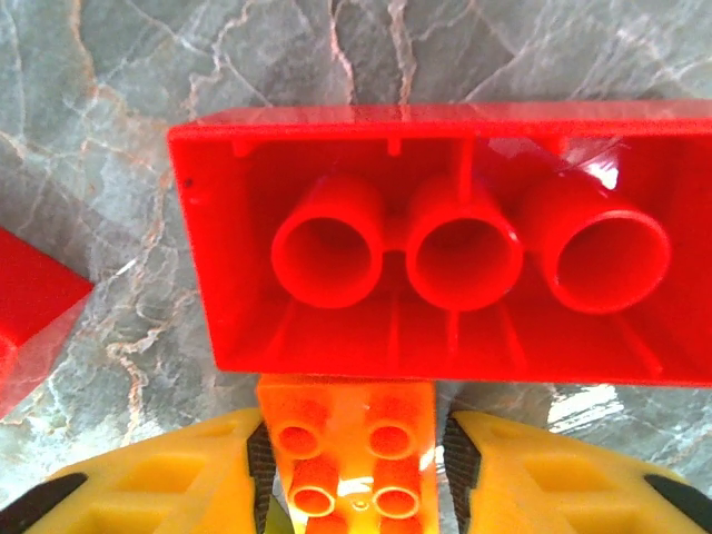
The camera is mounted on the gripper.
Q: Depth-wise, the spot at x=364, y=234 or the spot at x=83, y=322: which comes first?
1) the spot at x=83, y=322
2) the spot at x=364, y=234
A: 2
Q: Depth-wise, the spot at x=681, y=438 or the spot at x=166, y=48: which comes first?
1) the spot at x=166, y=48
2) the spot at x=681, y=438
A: 1
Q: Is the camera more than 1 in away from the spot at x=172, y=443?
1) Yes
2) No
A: 1
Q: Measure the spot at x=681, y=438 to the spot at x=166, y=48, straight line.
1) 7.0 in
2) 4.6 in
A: 2
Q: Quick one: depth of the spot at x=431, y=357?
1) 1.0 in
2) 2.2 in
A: 2
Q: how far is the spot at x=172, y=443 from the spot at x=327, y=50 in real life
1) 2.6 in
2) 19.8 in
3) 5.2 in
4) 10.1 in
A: 1
